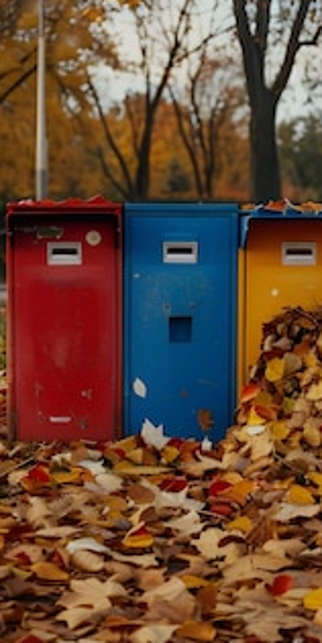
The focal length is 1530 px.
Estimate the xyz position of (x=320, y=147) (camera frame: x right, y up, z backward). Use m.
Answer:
(8.00, 8.70, -76.18)

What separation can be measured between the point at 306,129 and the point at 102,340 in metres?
72.4

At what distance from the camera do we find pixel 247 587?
4796mm

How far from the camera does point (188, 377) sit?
7281 millimetres

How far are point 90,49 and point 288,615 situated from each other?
4114cm

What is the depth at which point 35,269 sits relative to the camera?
23.7 feet

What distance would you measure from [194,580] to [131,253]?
2.69 meters

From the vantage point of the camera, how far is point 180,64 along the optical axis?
4622 centimetres

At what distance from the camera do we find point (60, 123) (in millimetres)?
45394

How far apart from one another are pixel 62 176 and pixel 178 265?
4465cm

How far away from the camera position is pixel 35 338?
7241 millimetres

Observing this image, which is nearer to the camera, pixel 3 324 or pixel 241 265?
pixel 241 265

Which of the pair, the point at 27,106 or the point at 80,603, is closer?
the point at 80,603

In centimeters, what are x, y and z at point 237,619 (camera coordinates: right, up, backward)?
(22, -85, -445)

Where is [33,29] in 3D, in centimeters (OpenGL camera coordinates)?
(-363, 831, -4320)

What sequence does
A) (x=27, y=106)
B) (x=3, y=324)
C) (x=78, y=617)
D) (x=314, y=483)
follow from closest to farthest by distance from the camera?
(x=78, y=617)
(x=314, y=483)
(x=3, y=324)
(x=27, y=106)

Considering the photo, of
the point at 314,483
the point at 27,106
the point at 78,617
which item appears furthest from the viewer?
the point at 27,106

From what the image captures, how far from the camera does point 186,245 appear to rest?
720 centimetres

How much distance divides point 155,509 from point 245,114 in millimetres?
54223

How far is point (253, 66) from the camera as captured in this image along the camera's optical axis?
1043 inches

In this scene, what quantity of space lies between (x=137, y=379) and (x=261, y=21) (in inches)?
811

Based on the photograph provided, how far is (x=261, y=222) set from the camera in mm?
7156

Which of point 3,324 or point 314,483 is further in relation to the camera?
point 3,324
